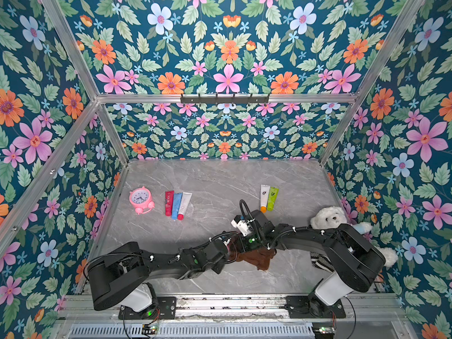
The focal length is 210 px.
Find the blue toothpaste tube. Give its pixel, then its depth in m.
(177, 197), 1.049 m
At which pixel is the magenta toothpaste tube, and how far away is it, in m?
(169, 195), 1.054 m
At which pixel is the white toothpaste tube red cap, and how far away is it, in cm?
(186, 196), 105.4 cm
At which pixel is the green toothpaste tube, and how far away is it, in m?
(274, 191), 1.069 m
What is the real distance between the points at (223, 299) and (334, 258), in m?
0.48
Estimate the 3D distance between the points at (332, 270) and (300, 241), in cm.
10.4
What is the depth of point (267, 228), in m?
0.73
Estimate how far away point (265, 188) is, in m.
1.09
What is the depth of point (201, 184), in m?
1.12
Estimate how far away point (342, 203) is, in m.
1.09
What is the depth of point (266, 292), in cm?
79.4
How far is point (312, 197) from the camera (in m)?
1.06
